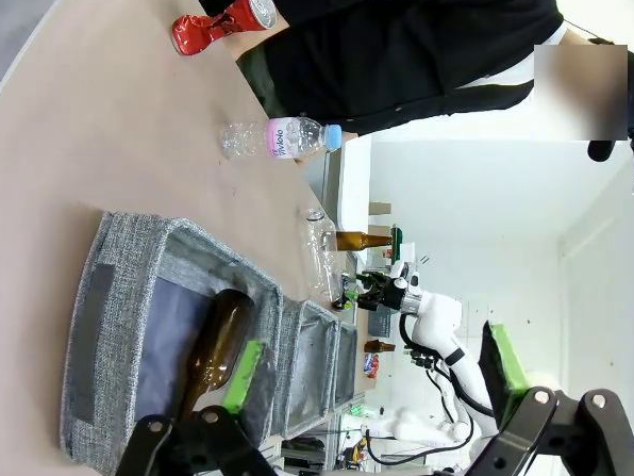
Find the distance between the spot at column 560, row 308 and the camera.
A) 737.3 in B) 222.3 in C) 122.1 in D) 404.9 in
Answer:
C
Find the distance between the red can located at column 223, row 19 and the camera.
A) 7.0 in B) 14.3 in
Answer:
B
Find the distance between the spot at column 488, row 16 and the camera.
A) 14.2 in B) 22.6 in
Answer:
B
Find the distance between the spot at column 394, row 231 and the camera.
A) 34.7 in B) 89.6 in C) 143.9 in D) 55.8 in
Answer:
B
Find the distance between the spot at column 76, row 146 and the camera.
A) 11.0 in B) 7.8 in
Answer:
A
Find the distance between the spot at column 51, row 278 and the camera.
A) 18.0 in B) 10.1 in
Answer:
B
